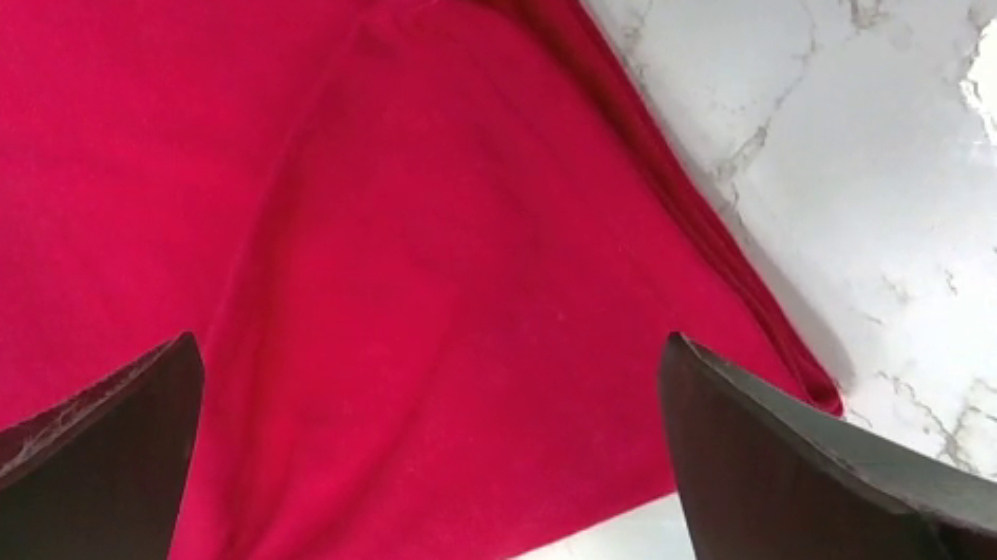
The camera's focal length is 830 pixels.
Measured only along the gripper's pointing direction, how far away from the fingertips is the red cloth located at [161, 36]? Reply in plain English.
The fingertips would come level with the red cloth after a forward move of 111 mm.
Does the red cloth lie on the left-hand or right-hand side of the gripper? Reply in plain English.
For alignment with the red cloth, the direction of travel is left.
